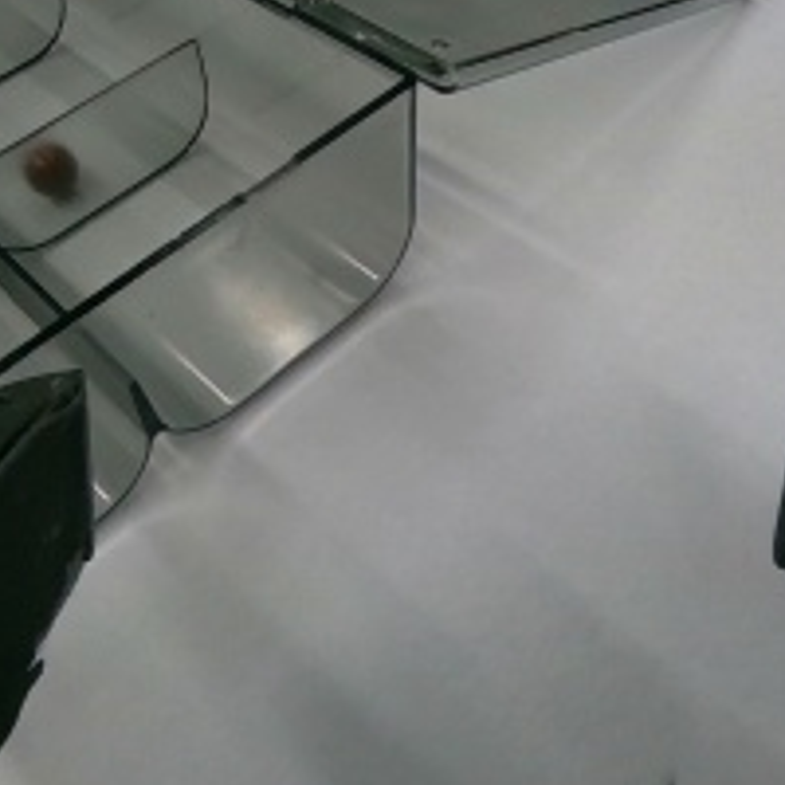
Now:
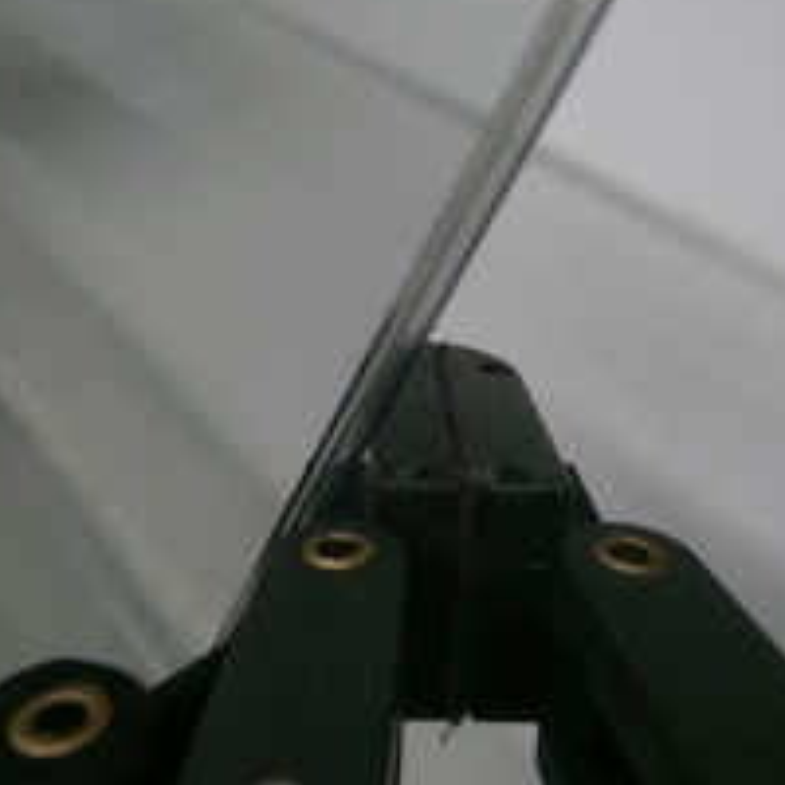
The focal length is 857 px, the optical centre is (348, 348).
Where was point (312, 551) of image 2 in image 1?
on the gripper
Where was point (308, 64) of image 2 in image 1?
out of view
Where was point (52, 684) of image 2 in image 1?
on the gripper
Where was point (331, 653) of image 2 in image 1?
on the gripper
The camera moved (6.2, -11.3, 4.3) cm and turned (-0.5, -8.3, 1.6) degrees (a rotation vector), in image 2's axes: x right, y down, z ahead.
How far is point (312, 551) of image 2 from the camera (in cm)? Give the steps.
Match in image 1: it moves with the camera, so can't triangulate
Depth by eye ≈ 6.9 cm
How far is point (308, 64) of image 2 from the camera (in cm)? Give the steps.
Match in image 1: out of view, so can't triangulate
Depth by eye ≈ 23.6 cm
